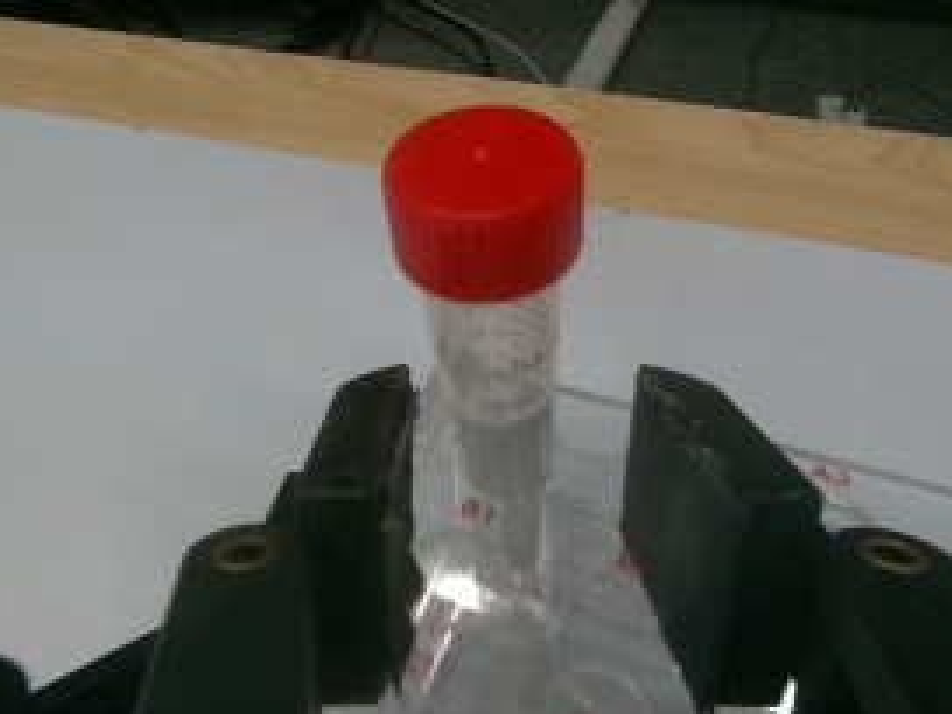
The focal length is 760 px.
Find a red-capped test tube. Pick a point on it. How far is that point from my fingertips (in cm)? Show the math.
Where the fingertips would meet: pixel (507, 435), depth ≈ 11.2 cm
Red-capped test tube: pixel (481, 180), depth ≈ 7.4 cm
Forward = object depth − fingertip depth = 7.4 − 11.2 = -3.8 cm
Right of the fingertips ≈ -0.5 cm
Down from the fingertips ≈ -2.7 cm
Total distance = √(forward² + right² + down²) = √((-3.8)² + (-0.5)² + (-2.7)²) = 4.7 cm
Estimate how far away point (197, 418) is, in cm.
22.1
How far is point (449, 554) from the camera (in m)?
0.182
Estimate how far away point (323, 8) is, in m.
1.515
